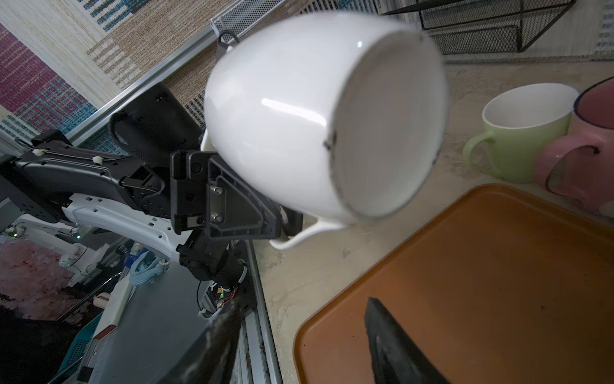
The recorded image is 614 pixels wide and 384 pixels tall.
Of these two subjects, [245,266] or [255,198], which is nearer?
[255,198]

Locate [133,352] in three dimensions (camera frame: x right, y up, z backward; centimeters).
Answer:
(-40.5, -36.5, -51.4)

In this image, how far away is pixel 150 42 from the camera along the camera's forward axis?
1.694 feet

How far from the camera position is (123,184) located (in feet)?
0.890

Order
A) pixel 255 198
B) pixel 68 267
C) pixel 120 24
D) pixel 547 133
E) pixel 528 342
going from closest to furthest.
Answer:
pixel 255 198
pixel 528 342
pixel 547 133
pixel 120 24
pixel 68 267

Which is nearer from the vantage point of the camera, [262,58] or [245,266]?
[262,58]

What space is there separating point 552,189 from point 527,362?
16.2cm

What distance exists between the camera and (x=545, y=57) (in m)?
0.438

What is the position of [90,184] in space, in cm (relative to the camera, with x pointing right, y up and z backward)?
(-29.5, 0.7, -29.8)

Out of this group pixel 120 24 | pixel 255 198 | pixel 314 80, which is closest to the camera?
pixel 314 80

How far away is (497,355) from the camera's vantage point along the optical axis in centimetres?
21.5

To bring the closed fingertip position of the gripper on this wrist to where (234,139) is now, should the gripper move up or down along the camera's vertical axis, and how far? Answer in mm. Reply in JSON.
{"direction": "up", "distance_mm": 70}

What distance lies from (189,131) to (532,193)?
0.442 metres

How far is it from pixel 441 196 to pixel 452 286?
144 mm

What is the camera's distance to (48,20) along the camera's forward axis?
0.447 m

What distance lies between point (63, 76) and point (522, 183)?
90.4 cm

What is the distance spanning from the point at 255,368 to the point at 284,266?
0.161 meters

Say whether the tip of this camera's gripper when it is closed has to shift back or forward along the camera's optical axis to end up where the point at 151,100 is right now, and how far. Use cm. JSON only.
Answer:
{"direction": "forward", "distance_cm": 11.0}

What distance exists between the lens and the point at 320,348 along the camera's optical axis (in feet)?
1.002

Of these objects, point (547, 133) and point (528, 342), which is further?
point (547, 133)

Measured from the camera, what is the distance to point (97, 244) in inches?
40.99

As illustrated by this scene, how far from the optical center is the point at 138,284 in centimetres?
65.3

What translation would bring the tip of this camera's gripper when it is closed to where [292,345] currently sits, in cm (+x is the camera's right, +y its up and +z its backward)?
(-1.5, -16.5, -22.4)

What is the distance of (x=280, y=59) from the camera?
70 millimetres

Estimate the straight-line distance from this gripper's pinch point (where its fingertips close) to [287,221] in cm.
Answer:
5.6

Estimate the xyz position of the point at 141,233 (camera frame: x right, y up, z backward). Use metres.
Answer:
(-0.280, -0.071, -0.372)

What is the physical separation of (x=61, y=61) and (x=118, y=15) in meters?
0.158
